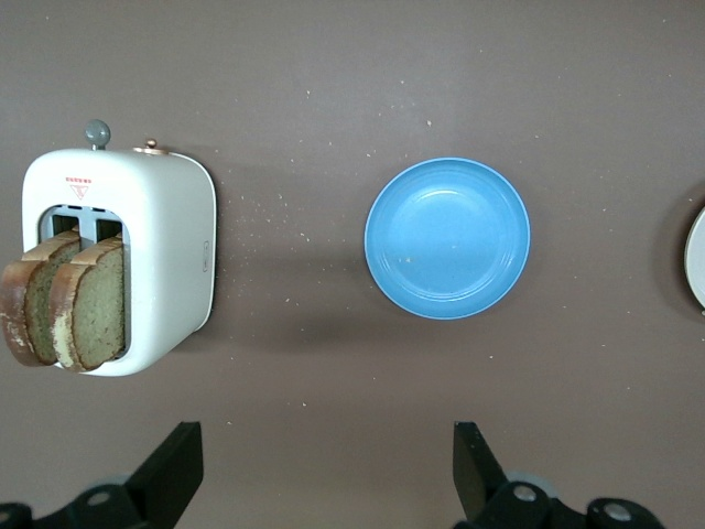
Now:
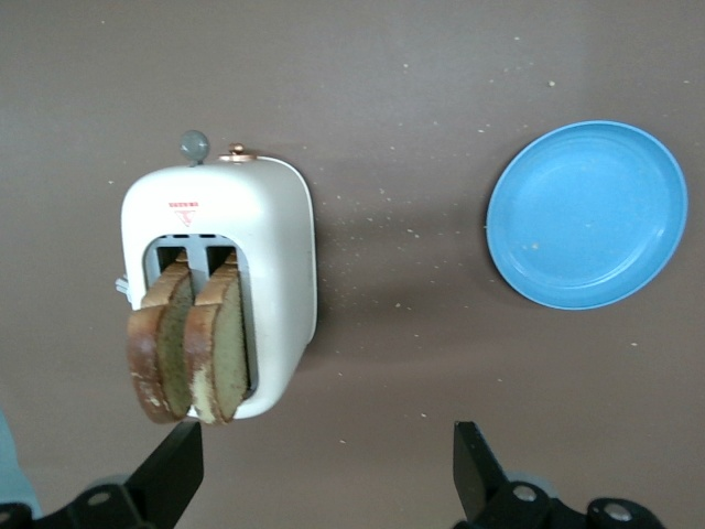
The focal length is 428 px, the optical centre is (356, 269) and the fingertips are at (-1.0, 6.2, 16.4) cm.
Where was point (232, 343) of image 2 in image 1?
[106, 304]
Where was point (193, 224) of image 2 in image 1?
[85, 198]
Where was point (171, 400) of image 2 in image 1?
[37, 344]
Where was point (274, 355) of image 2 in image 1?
[148, 321]
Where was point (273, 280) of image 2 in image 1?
[153, 255]
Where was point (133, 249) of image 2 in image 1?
[30, 213]
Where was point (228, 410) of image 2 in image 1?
[90, 359]
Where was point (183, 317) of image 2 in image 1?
[56, 272]
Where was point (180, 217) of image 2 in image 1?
[74, 191]
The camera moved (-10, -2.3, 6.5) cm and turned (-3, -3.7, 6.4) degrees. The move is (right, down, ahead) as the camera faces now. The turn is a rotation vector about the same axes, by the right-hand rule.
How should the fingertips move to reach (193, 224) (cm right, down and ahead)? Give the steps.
Match in image 1: (85, 198)
Lens distortion: small
With the camera's turn undone = (85, 198) rotated by (3, 3.7, -6.4) degrees = (113, 206)
Disparity in x = 113 - 193 = -80 px
Pixels from centre = 113 - 356 = -243 px
Depth = (focal length * move right - pixels from centre * move ahead) / disparity = (428 * (-10) - (-243) * 6.5) / (-80) = (-4280 - (-1579.5)) / (-80) = -2700.5 / (-80) = 33.8 cm
Right of the camera = (x - centre x) * depth / focal length = (193 - 356) * 33.8 / 428 = -12.9 cm
Down from the camera = (y - centre y) * depth / focal length = (224 - 269) * 33.8 / 428 = -3.6 cm
From the fingertips = (right, down, depth) - fingertips = (-12.9, -3.6, 33.8) - (-1.0, 6.2, 16.4) = (-11.9, -9.8, 17.4) cm
Between the fingers? no
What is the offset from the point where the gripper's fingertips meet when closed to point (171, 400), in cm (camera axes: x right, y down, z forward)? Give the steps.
Match in image 1: (37, 344)
Lens distortion: small
With the camera's turn undone = (37, 344) rotated by (3, 3.7, -6.4) degrees = (89, 350)
Disparity in x = 89 - 171 = -82 px
Pixels from centre = 89 - 356 = -267 px
Depth = (focal length * move right - pixels from centre * move ahead) / disparity = (428 * (-10) - (-267) * 6.5) / (-82) = (-4280 - (-1735.5)) / (-82) = -2544.5 / (-82) = 31.0 cm
Right of the camera ≈ -13.5 cm
Down from the camera ≈ 9.6 cm
From the fingertips = (right, down, depth) - fingertips = (-13.5, 9.6, 31.0) - (-1.0, 6.2, 16.4) = (-12.5, 3.4, 14.6) cm
Between the fingers? no
